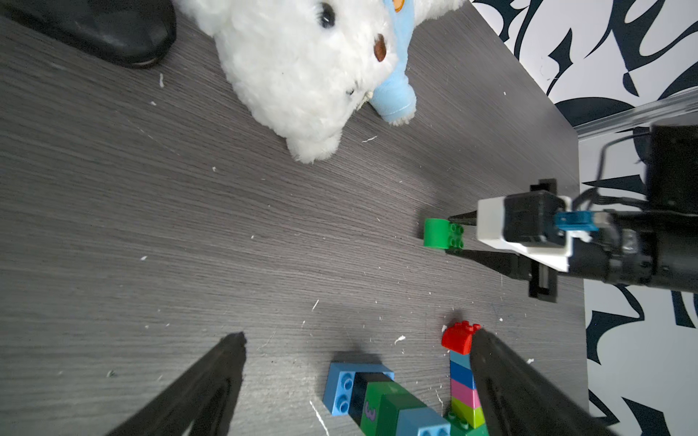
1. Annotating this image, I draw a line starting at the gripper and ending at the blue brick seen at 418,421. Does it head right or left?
right
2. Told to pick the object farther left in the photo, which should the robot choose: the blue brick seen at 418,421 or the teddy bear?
the teddy bear
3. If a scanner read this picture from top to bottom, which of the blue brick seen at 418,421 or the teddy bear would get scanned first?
the teddy bear
